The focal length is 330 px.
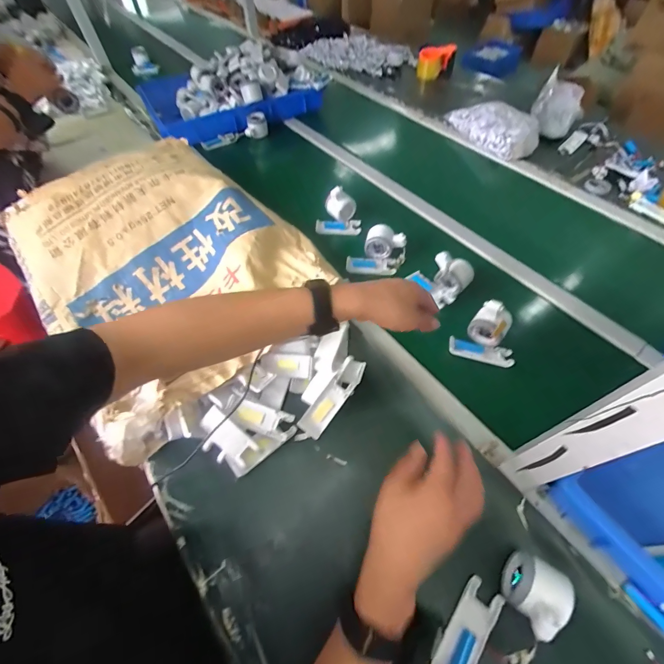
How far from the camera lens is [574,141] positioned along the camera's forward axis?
1.03 meters

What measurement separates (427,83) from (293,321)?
5.008 feet

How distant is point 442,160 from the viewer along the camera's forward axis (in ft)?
3.72

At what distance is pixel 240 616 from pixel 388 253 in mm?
657

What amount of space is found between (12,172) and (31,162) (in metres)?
0.09

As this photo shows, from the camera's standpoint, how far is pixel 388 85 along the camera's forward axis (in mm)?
1416

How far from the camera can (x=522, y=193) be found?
1.16 m

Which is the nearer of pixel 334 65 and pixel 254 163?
pixel 254 163

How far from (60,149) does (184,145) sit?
23.39 inches

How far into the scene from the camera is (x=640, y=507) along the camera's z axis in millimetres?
440

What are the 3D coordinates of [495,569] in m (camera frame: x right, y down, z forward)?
(0.203, 0.295, 0.410)

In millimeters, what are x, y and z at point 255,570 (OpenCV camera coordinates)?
(-99, 311, 431)

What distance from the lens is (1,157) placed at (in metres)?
0.91

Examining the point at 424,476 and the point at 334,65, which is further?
the point at 334,65

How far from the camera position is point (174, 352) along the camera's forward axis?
0.35 metres

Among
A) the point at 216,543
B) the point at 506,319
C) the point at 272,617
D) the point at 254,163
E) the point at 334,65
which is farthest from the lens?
the point at 334,65

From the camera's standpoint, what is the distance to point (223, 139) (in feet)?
3.74

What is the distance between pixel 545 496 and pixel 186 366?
50.2 centimetres

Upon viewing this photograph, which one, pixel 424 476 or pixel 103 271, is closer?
pixel 424 476

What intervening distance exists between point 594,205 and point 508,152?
27.7 cm

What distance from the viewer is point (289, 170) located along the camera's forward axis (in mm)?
1244

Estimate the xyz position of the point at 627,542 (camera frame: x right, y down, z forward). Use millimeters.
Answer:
(374, 266, 418)

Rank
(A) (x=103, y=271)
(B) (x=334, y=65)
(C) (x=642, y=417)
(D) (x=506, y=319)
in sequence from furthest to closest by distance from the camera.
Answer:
(B) (x=334, y=65), (A) (x=103, y=271), (D) (x=506, y=319), (C) (x=642, y=417)
